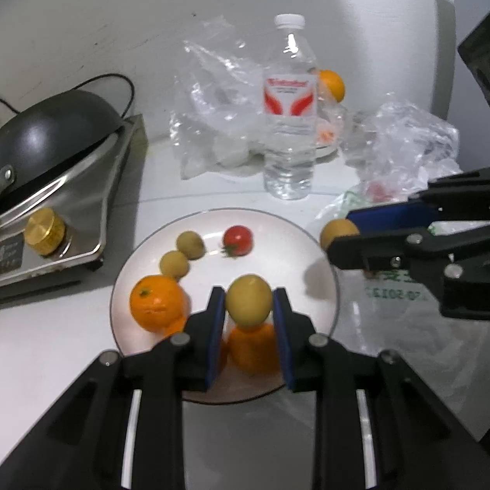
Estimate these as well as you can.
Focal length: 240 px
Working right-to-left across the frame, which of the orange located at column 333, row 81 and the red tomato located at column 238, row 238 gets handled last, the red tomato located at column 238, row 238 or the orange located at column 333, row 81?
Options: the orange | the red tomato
the red tomato
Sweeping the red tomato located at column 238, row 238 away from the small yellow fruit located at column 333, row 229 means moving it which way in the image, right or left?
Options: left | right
left
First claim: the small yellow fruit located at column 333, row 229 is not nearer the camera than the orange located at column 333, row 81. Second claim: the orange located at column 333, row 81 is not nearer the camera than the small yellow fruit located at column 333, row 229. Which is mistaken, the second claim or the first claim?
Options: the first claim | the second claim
the first claim
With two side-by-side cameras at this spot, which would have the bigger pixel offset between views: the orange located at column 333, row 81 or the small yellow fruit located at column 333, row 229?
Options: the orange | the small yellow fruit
the small yellow fruit
